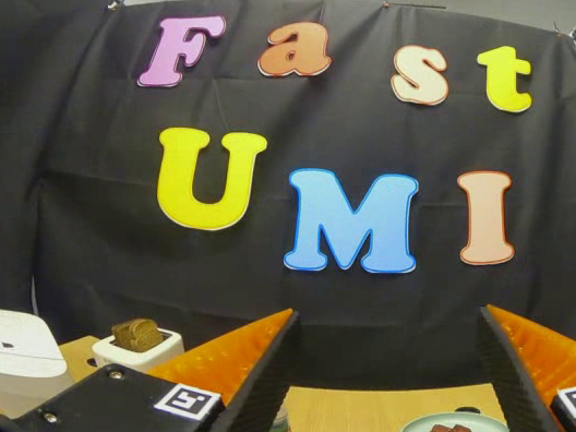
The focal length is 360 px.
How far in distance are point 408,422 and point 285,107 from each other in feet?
3.07

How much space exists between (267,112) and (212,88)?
8.45 inches

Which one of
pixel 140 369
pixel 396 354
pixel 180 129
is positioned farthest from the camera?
pixel 180 129

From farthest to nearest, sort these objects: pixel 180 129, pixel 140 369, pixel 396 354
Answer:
1. pixel 180 129
2. pixel 396 354
3. pixel 140 369

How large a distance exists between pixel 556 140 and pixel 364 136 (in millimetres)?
579

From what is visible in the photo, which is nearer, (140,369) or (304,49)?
(140,369)

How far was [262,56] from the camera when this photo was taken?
100.0cm

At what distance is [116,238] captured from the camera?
3.259 ft

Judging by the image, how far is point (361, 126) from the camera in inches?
35.98

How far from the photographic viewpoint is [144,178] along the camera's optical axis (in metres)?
0.99

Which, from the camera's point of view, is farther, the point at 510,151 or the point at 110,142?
the point at 110,142

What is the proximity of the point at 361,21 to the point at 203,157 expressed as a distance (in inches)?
28.20

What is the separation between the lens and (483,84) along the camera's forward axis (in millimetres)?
868

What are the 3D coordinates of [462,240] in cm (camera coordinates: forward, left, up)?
(81.7, -43.5, -8.2)

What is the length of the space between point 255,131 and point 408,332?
0.73 m

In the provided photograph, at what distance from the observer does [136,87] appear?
1.03 metres

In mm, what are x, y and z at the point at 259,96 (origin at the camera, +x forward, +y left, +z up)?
(975, 98, 386)

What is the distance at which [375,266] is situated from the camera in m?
0.85

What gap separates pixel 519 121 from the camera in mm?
826

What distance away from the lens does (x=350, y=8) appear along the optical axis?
1008 millimetres

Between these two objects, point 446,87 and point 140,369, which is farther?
point 446,87

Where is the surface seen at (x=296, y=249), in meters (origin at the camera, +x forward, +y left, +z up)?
(0.901, -0.018, -0.097)

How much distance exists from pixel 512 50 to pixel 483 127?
1.257ft
